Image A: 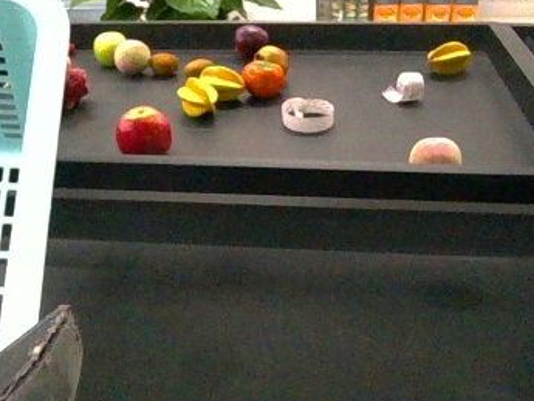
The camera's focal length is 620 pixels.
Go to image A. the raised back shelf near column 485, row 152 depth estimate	1.037 m.
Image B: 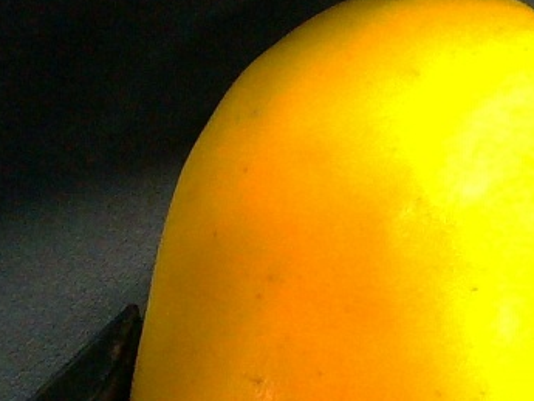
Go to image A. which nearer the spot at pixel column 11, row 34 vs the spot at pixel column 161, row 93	The spot at pixel column 11, row 34.
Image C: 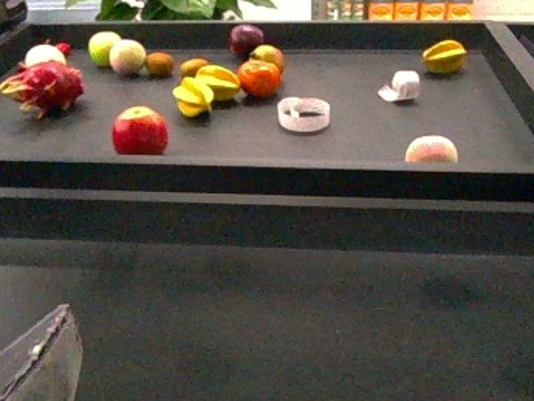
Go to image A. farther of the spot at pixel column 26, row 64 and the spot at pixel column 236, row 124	The spot at pixel column 236, row 124.
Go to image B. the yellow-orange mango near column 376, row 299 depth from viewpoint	0.068 m.
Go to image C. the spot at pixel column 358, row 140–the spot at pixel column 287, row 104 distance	0.162 m.
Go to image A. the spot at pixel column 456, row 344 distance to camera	0.675 m.
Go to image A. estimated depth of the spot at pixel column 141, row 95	1.261 m.
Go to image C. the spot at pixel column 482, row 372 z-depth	0.641 m.
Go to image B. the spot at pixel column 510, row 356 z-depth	0.069 m.
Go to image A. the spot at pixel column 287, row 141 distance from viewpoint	1.081 m.
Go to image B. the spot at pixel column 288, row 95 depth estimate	0.073 m.
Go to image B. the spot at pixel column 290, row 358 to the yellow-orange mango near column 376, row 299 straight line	0.011 m.
